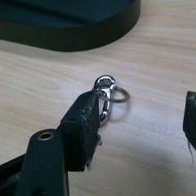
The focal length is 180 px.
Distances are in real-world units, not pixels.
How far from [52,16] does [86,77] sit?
4.36 inches

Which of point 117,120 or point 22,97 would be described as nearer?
point 117,120

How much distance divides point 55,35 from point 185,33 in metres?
0.14

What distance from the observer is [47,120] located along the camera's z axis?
0.15 metres

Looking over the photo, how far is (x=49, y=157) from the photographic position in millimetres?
59

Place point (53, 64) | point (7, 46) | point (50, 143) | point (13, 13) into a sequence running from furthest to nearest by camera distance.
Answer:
point (13, 13)
point (7, 46)
point (53, 64)
point (50, 143)

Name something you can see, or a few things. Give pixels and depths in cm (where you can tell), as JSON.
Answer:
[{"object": "oval black tray", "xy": [55, 33], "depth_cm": 17.4}, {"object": "key ring", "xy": [105, 98]}]

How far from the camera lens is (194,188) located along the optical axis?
0.10 m

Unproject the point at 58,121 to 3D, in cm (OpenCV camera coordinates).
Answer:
(-3.1, 1.9, 14.8)

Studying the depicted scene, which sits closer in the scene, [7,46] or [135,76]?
[135,76]

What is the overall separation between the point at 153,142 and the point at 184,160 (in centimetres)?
2.4

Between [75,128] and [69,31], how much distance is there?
123 mm

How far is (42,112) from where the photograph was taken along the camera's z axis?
0.510ft

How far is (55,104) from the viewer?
15.8cm

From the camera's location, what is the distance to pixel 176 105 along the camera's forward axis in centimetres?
13.8

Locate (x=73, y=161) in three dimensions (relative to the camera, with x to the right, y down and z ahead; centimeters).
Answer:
(-1.0, 2.6, 7.7)

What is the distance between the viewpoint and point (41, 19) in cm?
23.1

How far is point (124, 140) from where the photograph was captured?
130 millimetres
